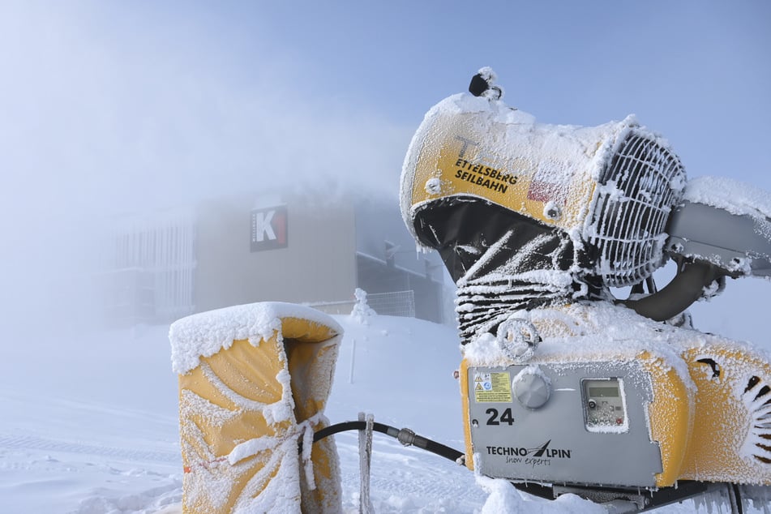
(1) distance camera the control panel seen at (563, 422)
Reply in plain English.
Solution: 3.04 m from the camera.
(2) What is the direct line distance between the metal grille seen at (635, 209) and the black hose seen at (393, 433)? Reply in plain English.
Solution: Estimated: 1.78 m.
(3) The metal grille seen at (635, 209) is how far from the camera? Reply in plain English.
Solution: I'd estimate 3.26 m.
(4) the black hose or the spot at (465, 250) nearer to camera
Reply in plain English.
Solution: The spot at (465, 250) is the nearer one.
